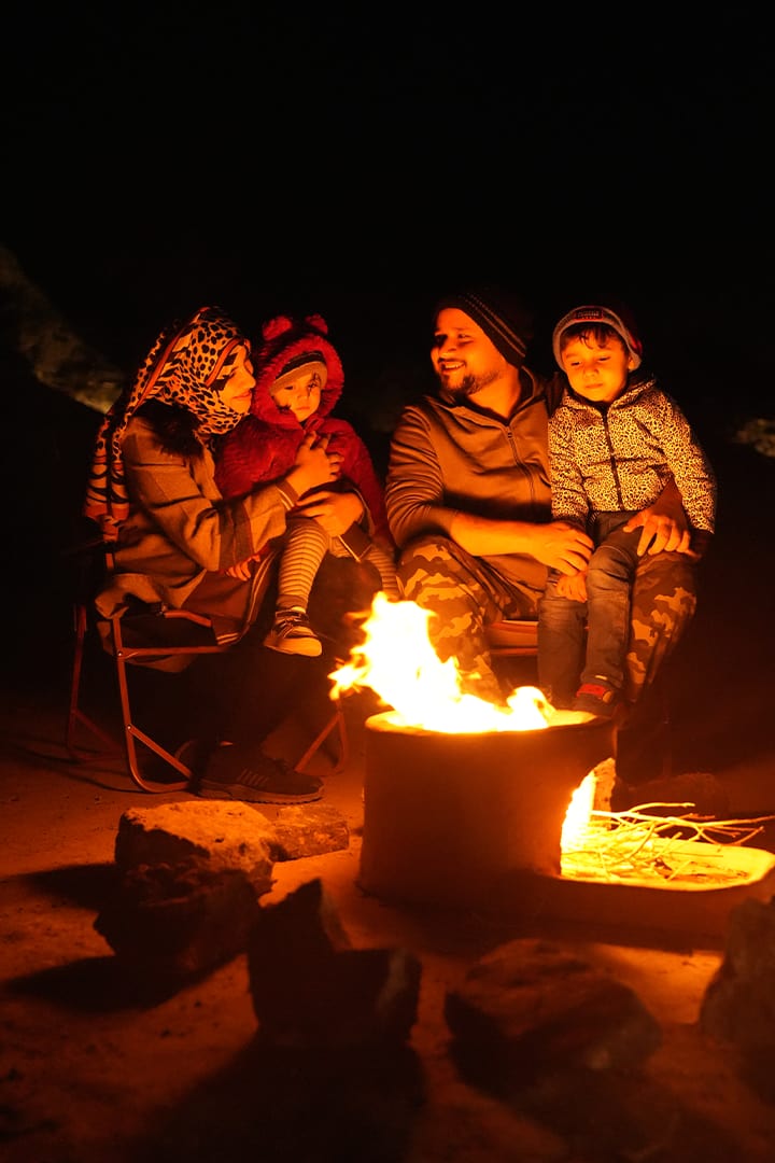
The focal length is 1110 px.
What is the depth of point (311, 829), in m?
4.08
